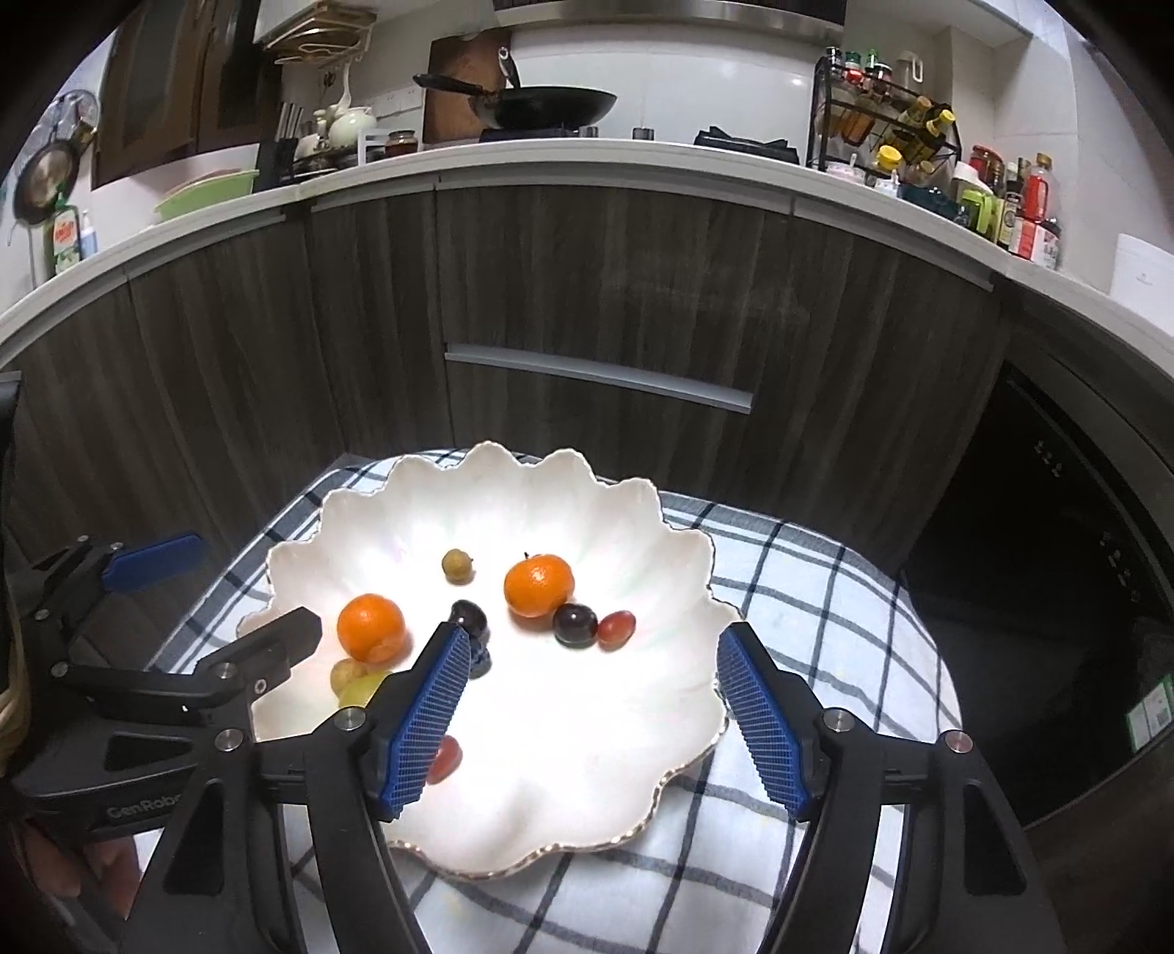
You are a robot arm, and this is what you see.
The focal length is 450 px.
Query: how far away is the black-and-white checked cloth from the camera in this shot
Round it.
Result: 17 cm, roughly.
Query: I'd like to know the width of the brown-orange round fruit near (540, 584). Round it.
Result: 5 cm
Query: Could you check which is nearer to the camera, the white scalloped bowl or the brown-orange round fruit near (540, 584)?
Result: The white scalloped bowl is in front.
